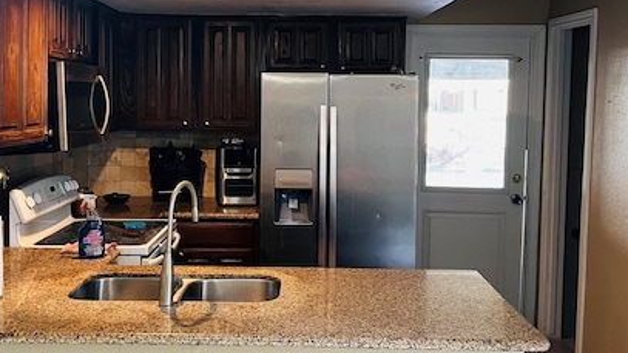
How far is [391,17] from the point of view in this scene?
399 cm

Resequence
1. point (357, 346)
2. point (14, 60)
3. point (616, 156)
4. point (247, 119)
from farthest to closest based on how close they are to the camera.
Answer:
point (247, 119) → point (616, 156) → point (14, 60) → point (357, 346)

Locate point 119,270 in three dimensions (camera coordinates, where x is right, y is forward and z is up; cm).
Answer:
(-73, 245, -35)

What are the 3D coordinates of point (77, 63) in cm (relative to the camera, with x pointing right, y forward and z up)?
(-114, 309, 54)

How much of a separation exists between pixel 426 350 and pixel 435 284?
0.46 m

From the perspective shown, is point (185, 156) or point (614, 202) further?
point (185, 156)

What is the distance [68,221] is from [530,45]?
3.10 m

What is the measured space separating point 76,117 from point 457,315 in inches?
76.5

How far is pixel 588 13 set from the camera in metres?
3.77

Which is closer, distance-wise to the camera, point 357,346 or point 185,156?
point 357,346

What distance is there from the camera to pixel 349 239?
11.8 ft

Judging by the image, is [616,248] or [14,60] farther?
[616,248]

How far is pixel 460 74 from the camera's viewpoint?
4.45 meters

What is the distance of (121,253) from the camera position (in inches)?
115

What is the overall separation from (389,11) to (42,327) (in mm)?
2619

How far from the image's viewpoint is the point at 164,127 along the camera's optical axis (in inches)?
161

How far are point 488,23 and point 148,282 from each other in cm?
298

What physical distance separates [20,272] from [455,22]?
10.3 ft

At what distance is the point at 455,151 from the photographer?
4.49 metres

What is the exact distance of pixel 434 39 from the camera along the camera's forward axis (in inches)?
173

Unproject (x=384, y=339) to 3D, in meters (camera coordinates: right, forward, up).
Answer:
(0.19, 1.84, -0.44)

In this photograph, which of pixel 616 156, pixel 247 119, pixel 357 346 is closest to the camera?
pixel 357 346

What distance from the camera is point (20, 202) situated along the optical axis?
9.55 ft
